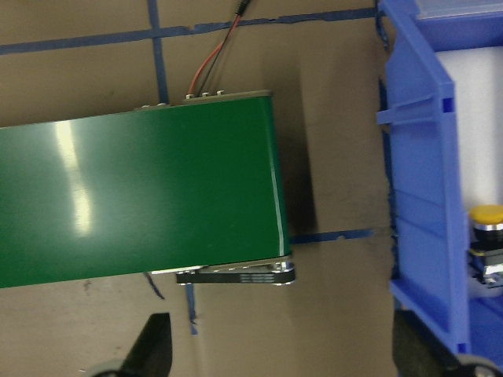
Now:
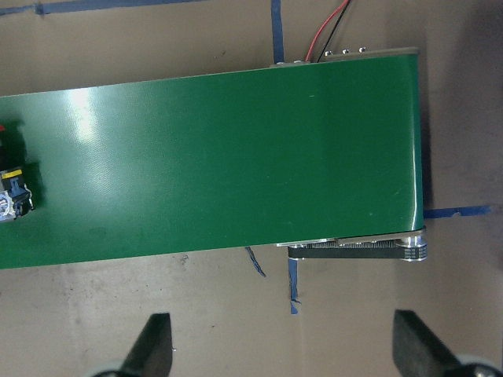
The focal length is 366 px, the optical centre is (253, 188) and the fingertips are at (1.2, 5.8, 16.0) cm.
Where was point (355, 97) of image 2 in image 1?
[214, 137]
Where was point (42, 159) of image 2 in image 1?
out of view
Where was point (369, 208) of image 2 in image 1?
[236, 237]
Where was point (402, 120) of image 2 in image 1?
[260, 156]
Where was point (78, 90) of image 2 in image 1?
out of view
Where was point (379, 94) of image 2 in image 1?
[236, 133]
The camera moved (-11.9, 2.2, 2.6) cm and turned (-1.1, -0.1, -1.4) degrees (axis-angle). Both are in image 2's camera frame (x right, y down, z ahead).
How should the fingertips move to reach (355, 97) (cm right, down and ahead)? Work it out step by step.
Match in image 1: (214, 137)
Lens distortion: small
Without the rotation = (214, 137) rotated by (1.1, 0.1, 1.4) degrees = (216, 129)
Shift in x = 216 - 355 = -139 px
Pixels from centre = 216 - 253 = -37 px
Depth = (focal length · move right - pixels from centre · move ahead) / shift = (366 · (-11.9) - (-37) · 2.6) / (-139) = (-4355.4 - (-96.2)) / (-139) = -4259.2 / (-139) = 30.6 cm
Right of the camera = (x - centre x) · depth / focal length = (355 - 253) · 30.6 / 366 = 8.5 cm
Down from the camera = (y - centre y) · depth / focal length = (97 - 188) · 30.6 / 366 = -7.6 cm
From the fingertips = (right, down, depth) - fingertips = (8.5, -7.6, 30.6) - (1.2, 5.8, 16.0) = (7.3, -13.4, 14.6) cm
Between the fingers? no
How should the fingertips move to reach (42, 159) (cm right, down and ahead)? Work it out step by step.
Match in image 1: out of view, so can't triangulate
Estimated depth ≈ 31.5 cm
Right of the camera = (x - centre x) · depth / focal length = (42 - 253) · 31.5 / 366 = -18.2 cm
Down from the camera = (y - centre y) · depth / focal length = (159 - 188) · 31.5 / 366 = -2.5 cm
From the fingertips = (right, down, depth) - fingertips = (-18.2, -2.5, 31.5) - (1.2, 5.8, 16.0) = (-19.4, -8.3, 15.5) cm
Between the fingers? no
